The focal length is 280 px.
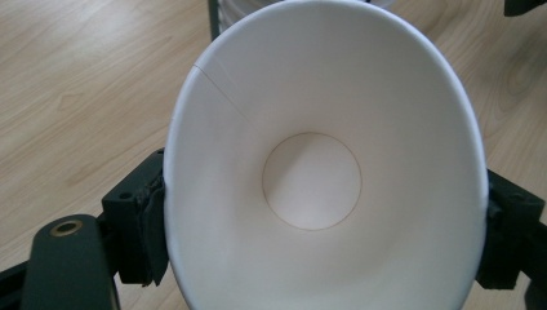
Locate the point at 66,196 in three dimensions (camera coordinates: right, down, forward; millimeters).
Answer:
(-143, 29, 192)

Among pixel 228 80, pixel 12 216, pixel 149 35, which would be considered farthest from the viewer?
pixel 149 35

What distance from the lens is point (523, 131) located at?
284mm

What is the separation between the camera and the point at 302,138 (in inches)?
5.73

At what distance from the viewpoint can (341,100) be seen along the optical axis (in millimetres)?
108

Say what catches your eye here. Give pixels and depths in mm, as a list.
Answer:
- cup (310, 181): 144 mm

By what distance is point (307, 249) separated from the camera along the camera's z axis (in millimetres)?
116

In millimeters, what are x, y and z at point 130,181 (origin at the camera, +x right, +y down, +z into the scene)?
(-36, 7, 71)

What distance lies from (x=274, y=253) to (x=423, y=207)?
0.055 metres

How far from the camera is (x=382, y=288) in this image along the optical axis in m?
0.084

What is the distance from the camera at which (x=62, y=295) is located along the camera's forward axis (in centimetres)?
4.7

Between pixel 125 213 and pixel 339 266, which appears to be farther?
pixel 339 266

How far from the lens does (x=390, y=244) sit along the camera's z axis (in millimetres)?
92

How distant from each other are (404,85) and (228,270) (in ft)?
0.259

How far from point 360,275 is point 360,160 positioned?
0.055 meters

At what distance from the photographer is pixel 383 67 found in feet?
0.286

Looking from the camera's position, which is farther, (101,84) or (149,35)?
(149,35)

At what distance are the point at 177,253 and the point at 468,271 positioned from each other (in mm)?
73
